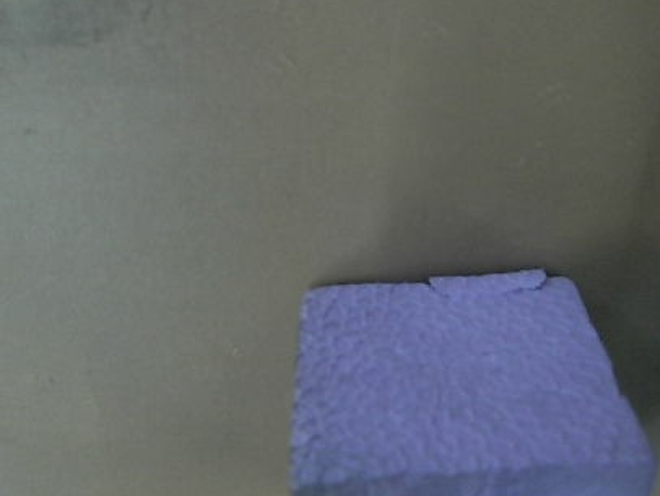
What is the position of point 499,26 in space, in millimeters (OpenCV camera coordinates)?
(32, -41, 139)

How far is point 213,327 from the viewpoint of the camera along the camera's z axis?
0.564 feet

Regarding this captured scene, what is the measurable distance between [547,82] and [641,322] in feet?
0.21

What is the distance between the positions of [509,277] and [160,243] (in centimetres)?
7.5

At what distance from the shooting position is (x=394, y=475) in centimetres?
11.8

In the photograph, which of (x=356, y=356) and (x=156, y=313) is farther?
(x=156, y=313)

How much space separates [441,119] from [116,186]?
0.220 ft

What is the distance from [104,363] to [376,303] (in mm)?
66

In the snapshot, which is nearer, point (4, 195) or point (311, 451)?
point (311, 451)

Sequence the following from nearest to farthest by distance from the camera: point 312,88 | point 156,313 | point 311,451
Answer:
point 311,451
point 312,88
point 156,313

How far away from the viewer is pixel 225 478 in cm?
19.3

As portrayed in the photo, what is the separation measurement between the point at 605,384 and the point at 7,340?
0.423 feet

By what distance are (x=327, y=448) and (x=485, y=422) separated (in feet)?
0.09

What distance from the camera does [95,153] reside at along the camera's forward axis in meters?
0.15

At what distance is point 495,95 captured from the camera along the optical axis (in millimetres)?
145

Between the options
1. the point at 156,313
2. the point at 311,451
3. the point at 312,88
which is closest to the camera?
the point at 311,451

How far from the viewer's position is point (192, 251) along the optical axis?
0.535 feet

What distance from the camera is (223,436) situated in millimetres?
187

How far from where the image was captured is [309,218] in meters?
0.16

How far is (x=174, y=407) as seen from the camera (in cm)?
18.3

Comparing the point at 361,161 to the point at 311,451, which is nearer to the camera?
the point at 311,451

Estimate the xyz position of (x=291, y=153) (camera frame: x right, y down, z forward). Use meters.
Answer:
(-0.008, -0.019, 0.152)

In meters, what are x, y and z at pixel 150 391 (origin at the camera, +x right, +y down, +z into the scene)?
(-0.042, 0.034, 0.181)
